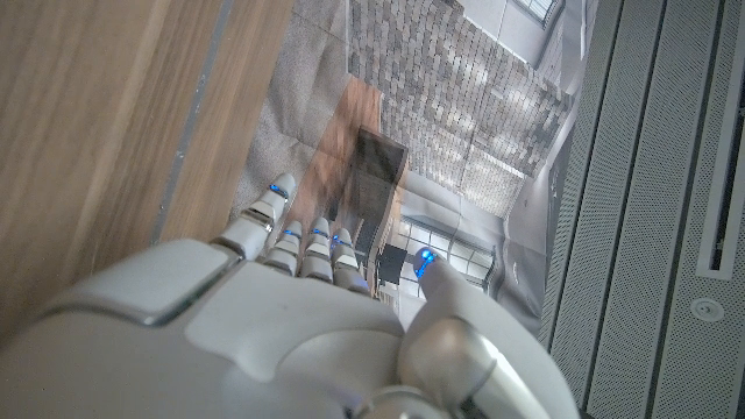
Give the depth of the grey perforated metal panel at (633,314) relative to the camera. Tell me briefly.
Looks like 1109 millimeters.
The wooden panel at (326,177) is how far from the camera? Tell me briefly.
540 millimeters.
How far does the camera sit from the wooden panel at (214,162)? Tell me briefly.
Somewhere near 308 millimeters.
